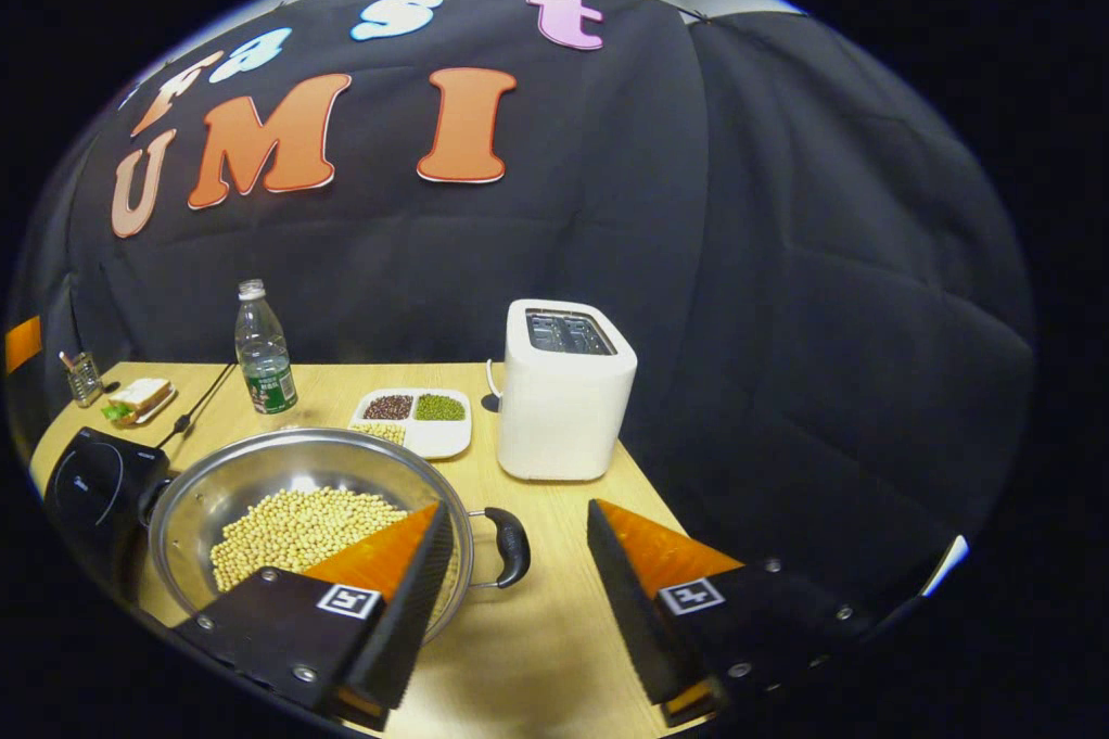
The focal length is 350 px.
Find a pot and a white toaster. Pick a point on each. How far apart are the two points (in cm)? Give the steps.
Pot: at (302, 458), depth ≈ 27.1 cm
White toaster: at (568, 355), depth ≈ 30.1 cm
Gap in the image plane ≈ 27.0 cm
Depth gap = 30.1 − 27.1 = 3.0 cm
Distance = √(gap in the image plane² + depth gap²) = √(27.0² + 3.0²) = 27.2 cm
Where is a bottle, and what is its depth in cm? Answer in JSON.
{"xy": [264, 357], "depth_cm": 31.1}
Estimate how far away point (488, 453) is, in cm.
39.5
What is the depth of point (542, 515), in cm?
30.2
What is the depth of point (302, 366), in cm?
59.2
